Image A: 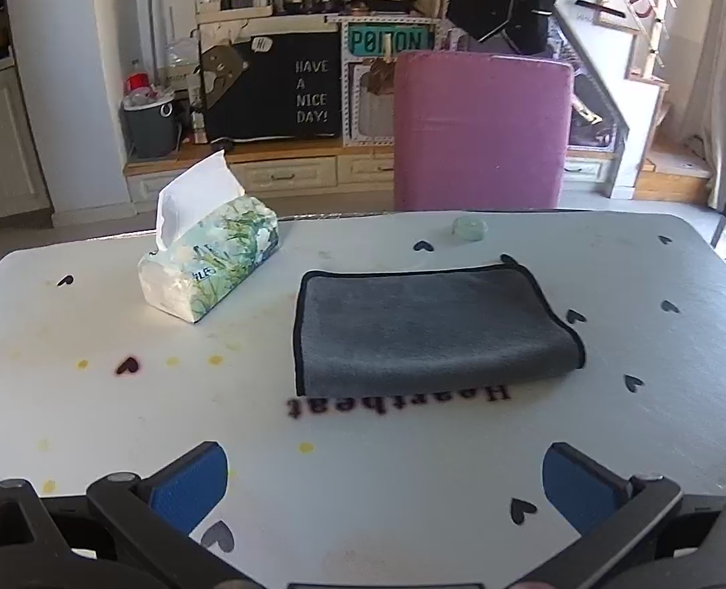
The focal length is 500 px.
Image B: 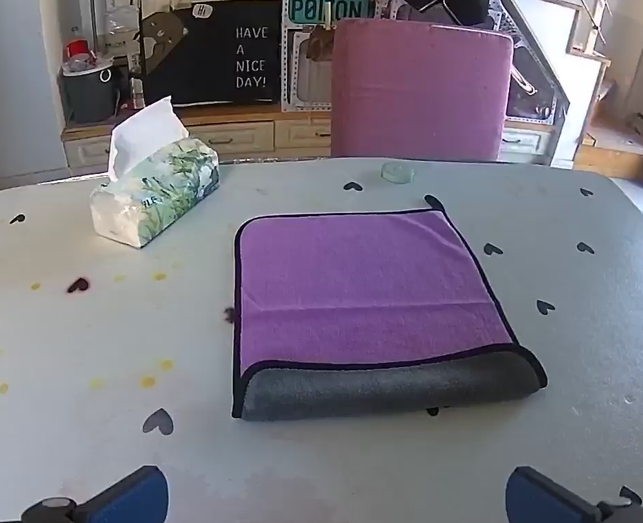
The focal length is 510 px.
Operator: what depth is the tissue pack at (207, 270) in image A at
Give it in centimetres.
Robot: 54.8
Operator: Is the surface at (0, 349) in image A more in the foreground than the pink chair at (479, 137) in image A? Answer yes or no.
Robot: yes
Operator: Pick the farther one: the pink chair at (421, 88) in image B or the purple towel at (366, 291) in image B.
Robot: pink chair
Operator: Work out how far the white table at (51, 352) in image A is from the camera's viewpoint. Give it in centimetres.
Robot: 52.4
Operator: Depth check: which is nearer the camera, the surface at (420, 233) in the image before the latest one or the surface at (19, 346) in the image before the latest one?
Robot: surface at (19, 346) in the image before the latest one
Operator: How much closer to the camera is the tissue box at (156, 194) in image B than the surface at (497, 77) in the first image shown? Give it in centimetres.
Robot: 120.5
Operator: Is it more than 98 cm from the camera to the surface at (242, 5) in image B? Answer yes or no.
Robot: yes
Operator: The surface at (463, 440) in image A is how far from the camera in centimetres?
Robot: 44.7
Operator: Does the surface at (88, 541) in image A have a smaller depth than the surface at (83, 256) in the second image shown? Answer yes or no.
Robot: yes
